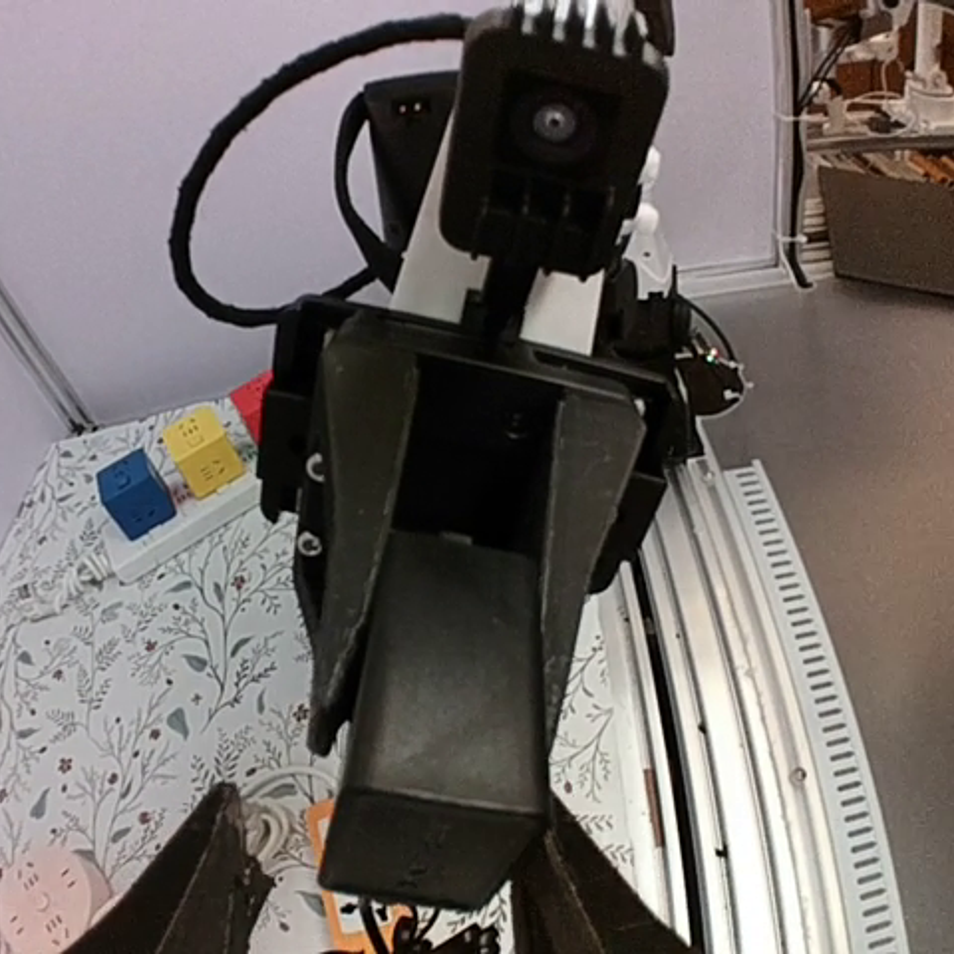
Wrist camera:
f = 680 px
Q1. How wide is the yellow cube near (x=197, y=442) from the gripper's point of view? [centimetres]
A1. 5.7 centimetres

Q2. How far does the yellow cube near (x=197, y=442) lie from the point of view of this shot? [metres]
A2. 0.650 metres

